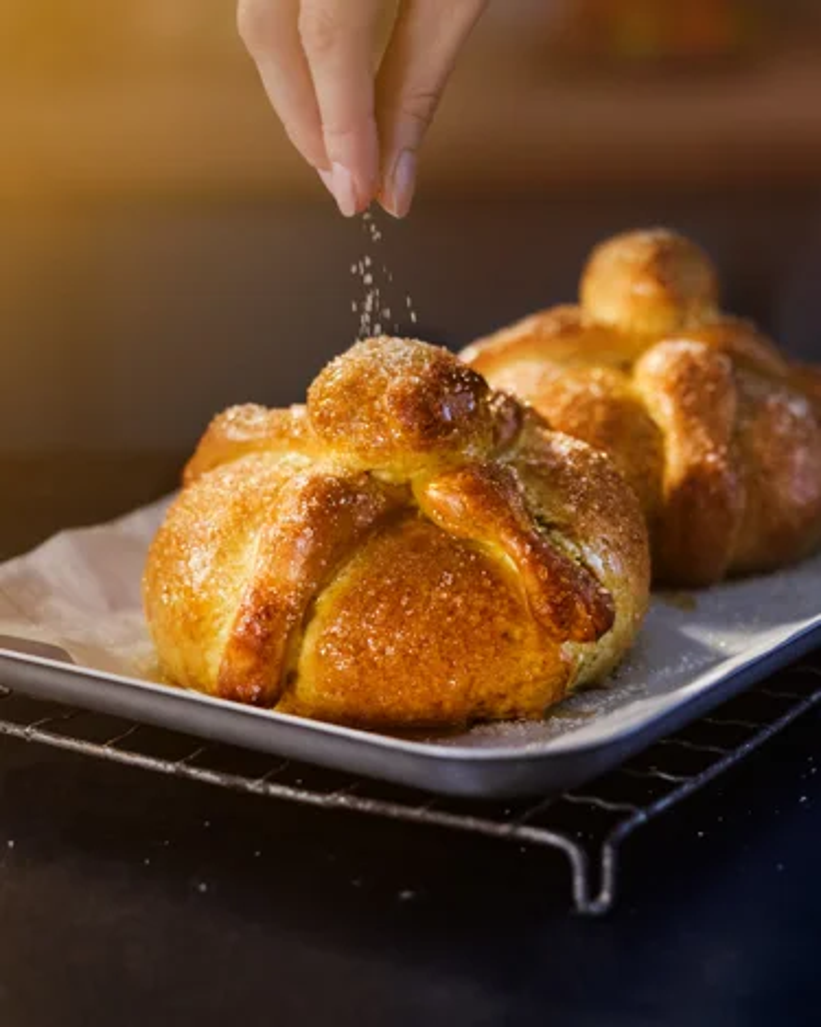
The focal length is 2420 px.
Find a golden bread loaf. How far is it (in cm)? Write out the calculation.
Location: (395, 552)
Edges: (149, 557), (644, 548)
Size in pixels = √((644 - 149)² + (557 - 548)²) = 495 px
True size ≈ 12.0 cm
Depth = focal length × true size / size in pixels = 2420 × 12.0 / 495 = 58.7 cm
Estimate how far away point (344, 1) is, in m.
0.58
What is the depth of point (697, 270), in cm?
75.7
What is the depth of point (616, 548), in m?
0.61
